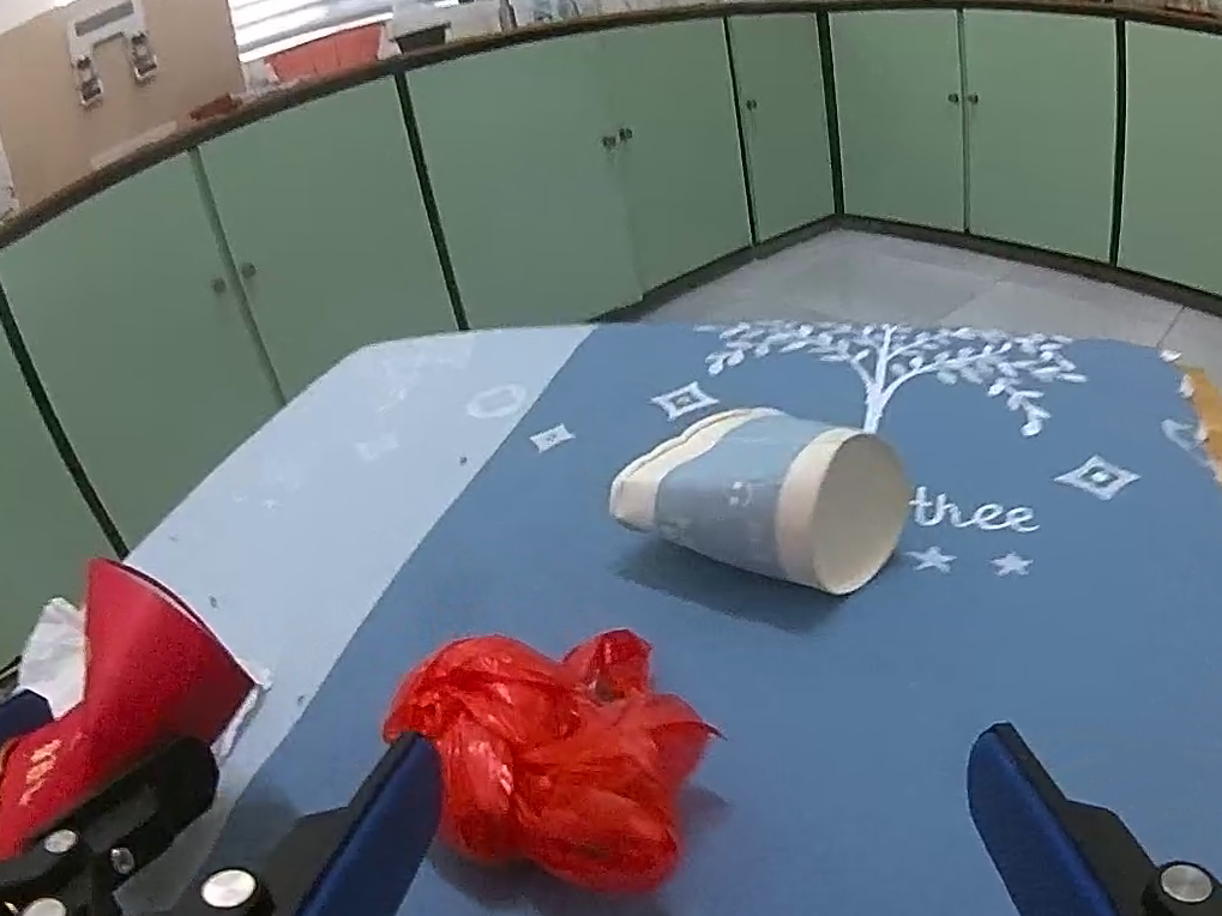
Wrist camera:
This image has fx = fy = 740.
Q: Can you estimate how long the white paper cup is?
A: It's 8.8 cm long.
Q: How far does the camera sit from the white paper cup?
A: Maybe 21.3 cm.
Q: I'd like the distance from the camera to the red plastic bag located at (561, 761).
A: About 14.8 cm from the camera.
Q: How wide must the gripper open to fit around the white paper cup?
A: That'd be about 5.2 cm.
